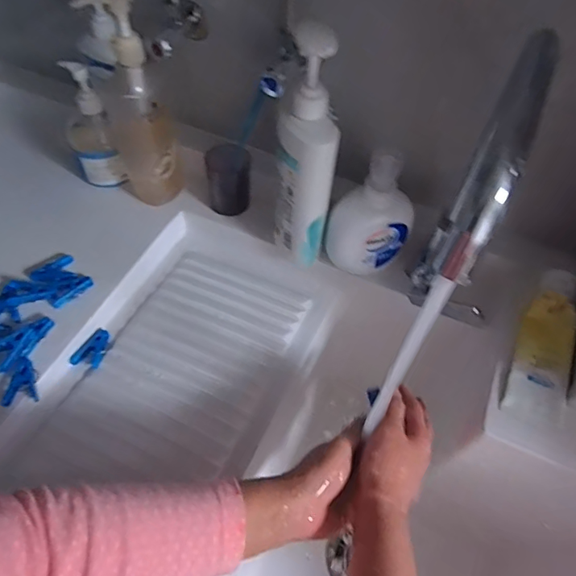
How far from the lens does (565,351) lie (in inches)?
20.17

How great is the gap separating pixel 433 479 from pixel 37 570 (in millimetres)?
421

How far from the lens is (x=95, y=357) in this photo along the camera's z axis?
56.0 centimetres

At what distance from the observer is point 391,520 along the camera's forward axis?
0.378 m

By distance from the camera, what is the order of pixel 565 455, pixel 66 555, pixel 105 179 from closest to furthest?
pixel 66 555 → pixel 565 455 → pixel 105 179

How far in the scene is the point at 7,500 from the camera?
0.306 meters

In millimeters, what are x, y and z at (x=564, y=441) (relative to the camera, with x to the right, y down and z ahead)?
(285, 159, 483)

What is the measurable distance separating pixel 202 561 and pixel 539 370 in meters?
0.377

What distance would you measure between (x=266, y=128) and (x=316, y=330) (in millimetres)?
283

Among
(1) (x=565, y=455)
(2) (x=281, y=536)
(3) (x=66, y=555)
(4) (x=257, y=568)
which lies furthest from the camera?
(4) (x=257, y=568)

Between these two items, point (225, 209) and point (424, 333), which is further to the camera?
point (225, 209)

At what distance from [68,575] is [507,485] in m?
0.574

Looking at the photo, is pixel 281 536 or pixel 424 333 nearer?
pixel 424 333

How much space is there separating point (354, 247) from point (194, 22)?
34.2 centimetres

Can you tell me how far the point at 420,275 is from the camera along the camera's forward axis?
553 mm

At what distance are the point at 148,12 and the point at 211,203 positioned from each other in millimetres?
250

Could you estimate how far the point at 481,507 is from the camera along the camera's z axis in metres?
0.688

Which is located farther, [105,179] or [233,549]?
[105,179]

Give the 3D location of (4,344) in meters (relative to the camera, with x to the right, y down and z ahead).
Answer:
(-0.327, 0.065, 0.534)

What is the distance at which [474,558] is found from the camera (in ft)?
2.230

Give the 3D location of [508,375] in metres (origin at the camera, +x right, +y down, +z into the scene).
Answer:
(0.233, 0.092, 0.496)

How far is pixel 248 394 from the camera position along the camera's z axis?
21.59 inches

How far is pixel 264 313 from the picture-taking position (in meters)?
0.620
